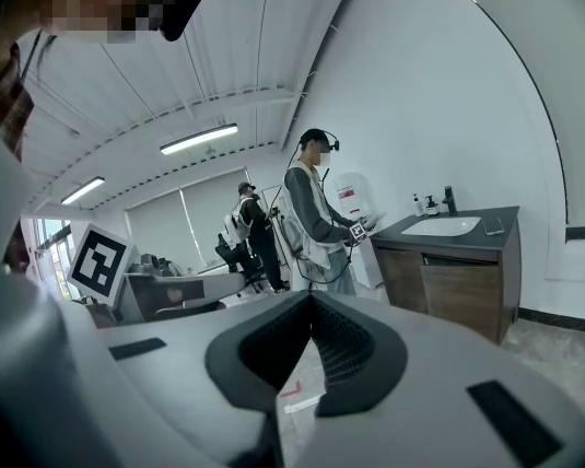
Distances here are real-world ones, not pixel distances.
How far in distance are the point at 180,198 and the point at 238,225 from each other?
2.481m

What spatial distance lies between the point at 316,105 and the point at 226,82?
1.243 metres

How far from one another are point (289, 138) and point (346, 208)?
2.557m

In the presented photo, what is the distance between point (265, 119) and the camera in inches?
108.42

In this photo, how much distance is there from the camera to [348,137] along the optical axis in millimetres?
1555

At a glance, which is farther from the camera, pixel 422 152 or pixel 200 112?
pixel 200 112

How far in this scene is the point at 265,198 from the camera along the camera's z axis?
149.40 inches

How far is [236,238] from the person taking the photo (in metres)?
2.548

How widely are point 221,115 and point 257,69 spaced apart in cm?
105.1

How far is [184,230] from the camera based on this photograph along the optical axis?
386.1cm

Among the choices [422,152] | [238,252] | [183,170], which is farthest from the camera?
[183,170]

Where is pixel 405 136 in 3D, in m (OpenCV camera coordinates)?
(0.828, -0.716, 0.924)

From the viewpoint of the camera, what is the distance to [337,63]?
1.141m

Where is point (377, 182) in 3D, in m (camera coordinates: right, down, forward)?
(0.829, -0.499, 1.426)

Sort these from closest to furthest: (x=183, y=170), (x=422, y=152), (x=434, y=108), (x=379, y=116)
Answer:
1. (x=434, y=108)
2. (x=422, y=152)
3. (x=379, y=116)
4. (x=183, y=170)

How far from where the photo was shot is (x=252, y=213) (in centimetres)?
233.8

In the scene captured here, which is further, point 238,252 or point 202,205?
point 202,205

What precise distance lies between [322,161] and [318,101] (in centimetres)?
147.8

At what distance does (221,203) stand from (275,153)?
73.02 inches

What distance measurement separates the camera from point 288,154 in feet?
12.777

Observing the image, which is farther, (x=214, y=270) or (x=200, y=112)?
(x=214, y=270)

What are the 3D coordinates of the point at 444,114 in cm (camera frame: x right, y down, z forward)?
(89.4, -69.6, 58.1)

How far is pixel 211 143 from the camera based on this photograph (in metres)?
2.995
